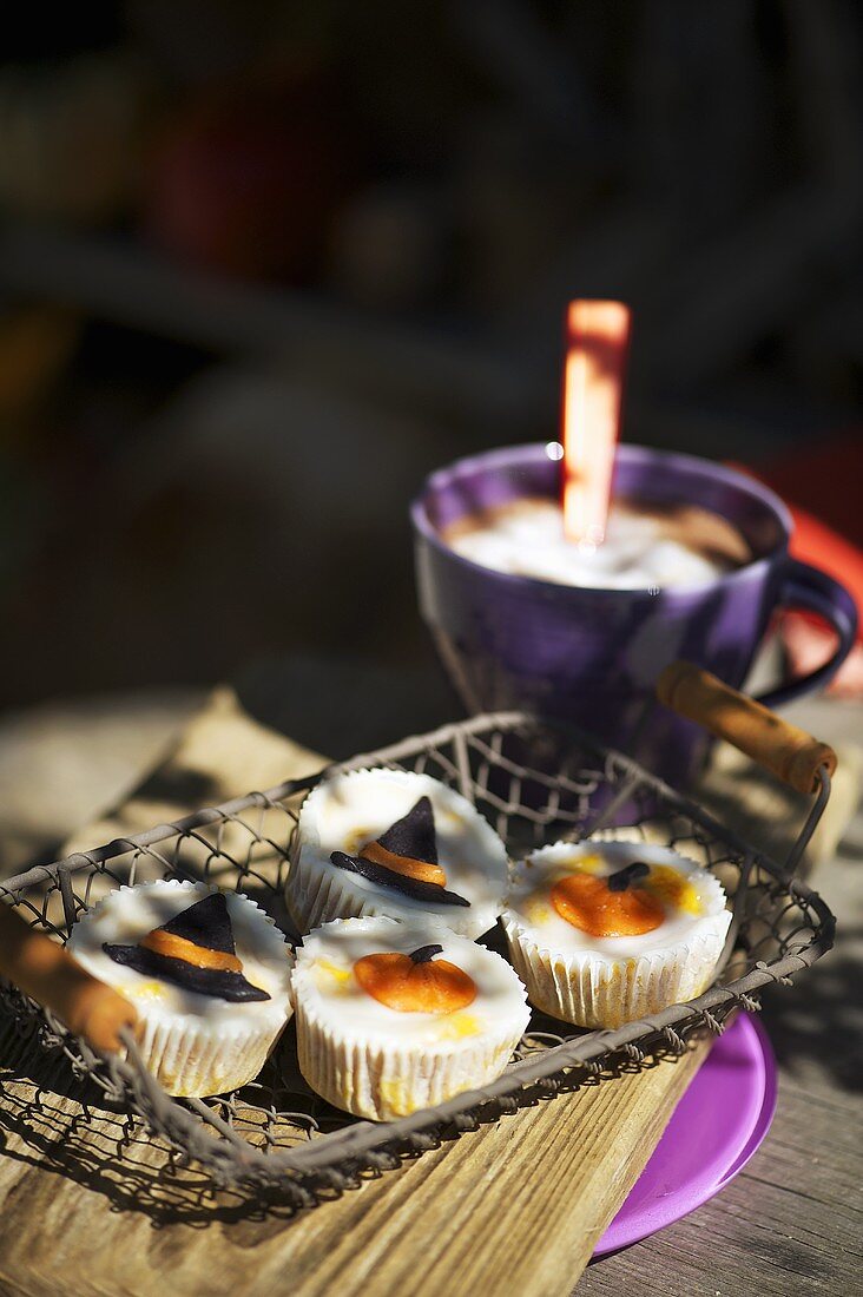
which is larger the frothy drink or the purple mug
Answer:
The purple mug is the larger one.
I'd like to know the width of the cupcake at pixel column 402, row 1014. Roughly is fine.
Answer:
roughly 6 centimeters
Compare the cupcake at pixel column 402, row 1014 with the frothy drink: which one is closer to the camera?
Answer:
The cupcake is closest.
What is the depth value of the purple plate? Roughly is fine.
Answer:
Approximately 56 centimeters.
